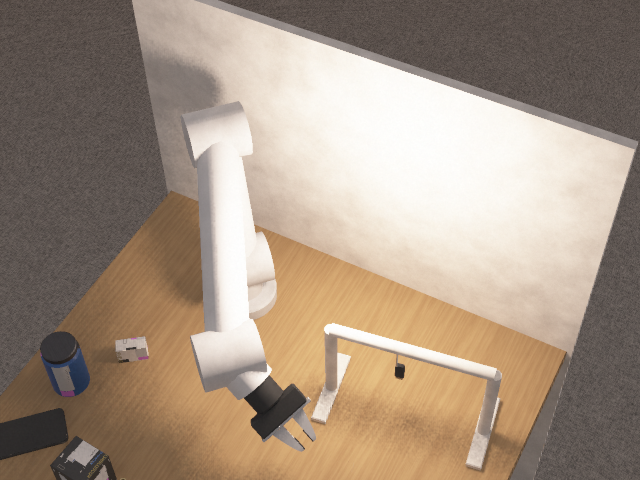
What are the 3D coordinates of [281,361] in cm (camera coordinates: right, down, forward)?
(-7.8, 24.7, 214.7)

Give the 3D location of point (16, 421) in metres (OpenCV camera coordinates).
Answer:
(-0.591, 0.354, 2.058)

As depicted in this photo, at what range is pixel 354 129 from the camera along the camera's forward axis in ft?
6.517

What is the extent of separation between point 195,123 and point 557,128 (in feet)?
2.169

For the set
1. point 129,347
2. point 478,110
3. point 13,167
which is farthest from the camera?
point 13,167

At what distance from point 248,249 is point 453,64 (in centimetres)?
192.7

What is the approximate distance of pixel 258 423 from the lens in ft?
6.096

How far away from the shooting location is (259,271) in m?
2.126

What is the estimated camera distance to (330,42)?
73.54 inches

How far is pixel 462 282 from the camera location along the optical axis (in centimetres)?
215.9

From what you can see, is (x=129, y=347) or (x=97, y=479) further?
(x=129, y=347)

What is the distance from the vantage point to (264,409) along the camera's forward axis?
1.852 meters

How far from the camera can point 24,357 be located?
3040 millimetres

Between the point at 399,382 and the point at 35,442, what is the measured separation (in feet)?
2.355

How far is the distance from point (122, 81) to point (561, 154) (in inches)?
91.81

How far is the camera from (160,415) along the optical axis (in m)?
2.072

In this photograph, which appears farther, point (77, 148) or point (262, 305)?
point (77, 148)

